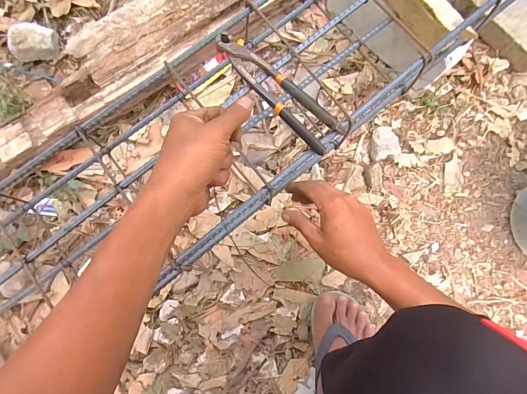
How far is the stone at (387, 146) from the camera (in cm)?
60.0
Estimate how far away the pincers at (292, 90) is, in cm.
42.1
